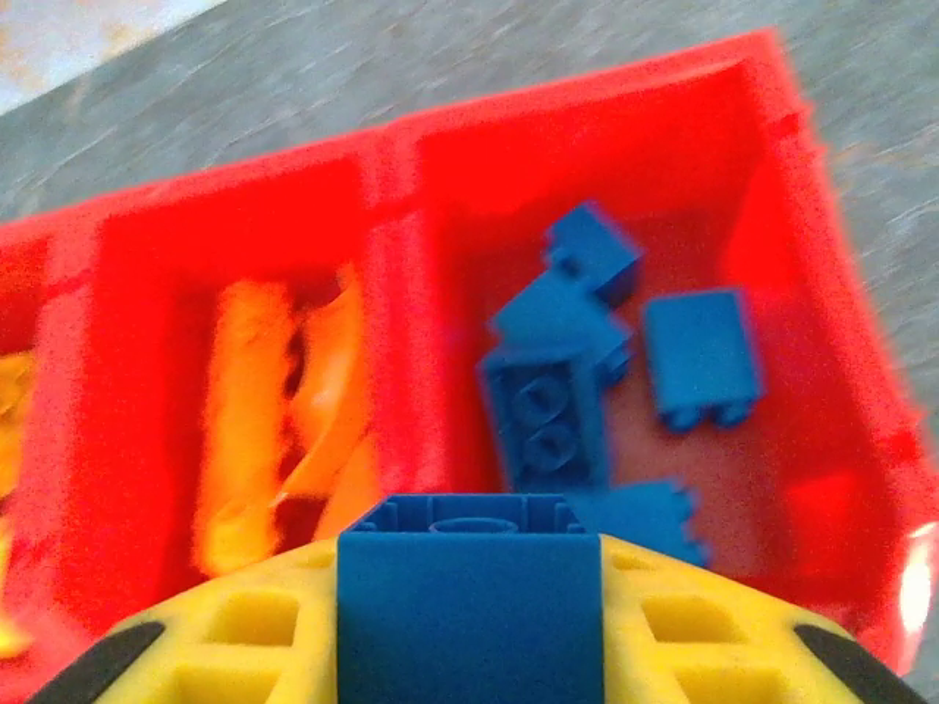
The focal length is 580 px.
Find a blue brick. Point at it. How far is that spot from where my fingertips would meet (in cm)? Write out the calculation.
Where the fingertips would meet: pixel (477, 562), depth ≈ 9.3 cm
Blue brick: pixel (470, 588), depth ≈ 6.6 cm
Forward = object depth − fingertip depth = 6.6 − 9.3 = -2.7 cm
Right of the fingertips ≈ -0.1 cm
Down from the fingertips ≈ -0.7 cm
Straight-line distance = √(forward² + right² + down²) = √((-2.7)² + (-0.1)² + (-0.7)²) = 2.8 cm
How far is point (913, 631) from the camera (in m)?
0.13
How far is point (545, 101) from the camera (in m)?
0.18
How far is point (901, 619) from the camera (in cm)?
13.1
